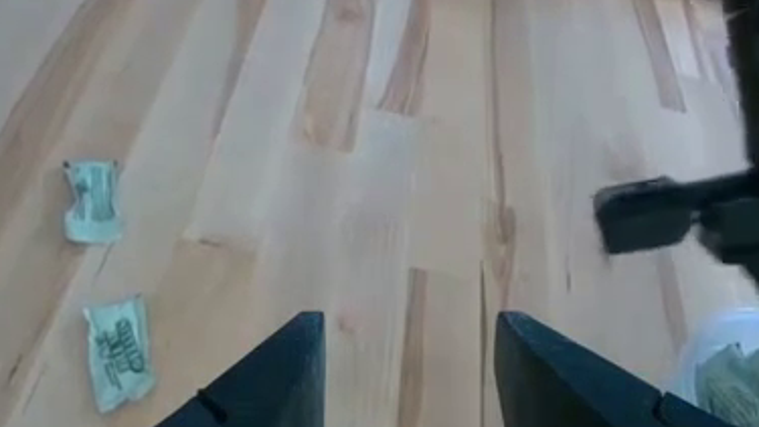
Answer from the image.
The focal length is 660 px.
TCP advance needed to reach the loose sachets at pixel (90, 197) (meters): 0.252
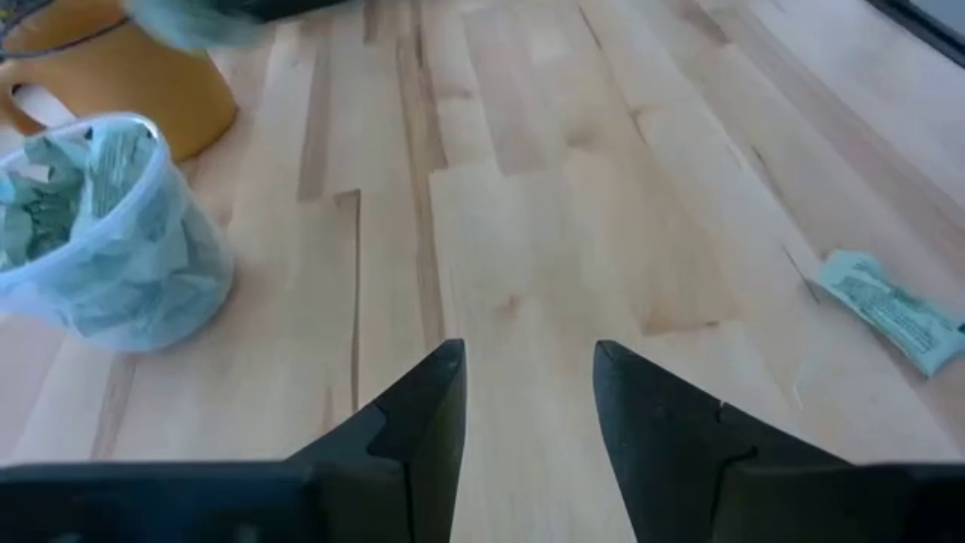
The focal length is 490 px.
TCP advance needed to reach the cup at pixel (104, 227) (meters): 0.091
